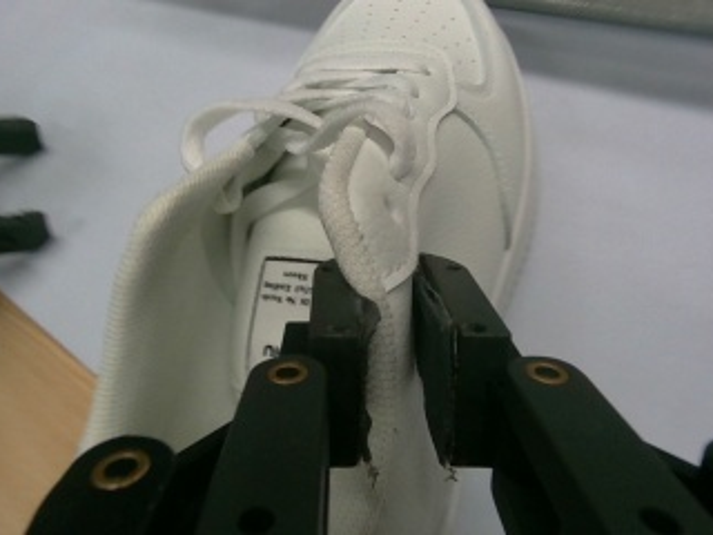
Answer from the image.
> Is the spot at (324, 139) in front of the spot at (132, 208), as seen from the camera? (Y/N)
Y
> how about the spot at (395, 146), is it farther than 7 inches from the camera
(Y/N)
N
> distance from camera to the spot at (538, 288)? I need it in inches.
7.4
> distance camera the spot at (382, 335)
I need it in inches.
3.6
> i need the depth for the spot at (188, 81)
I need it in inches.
11.9
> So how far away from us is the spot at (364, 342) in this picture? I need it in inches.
3.2
